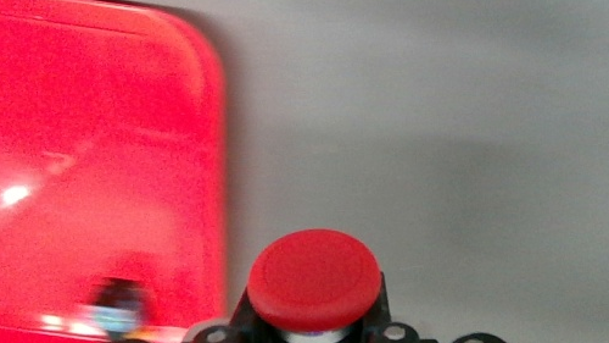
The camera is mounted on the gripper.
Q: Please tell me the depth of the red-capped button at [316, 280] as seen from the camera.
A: Around 12.8 cm.
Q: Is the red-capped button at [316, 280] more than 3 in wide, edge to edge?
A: Nope.
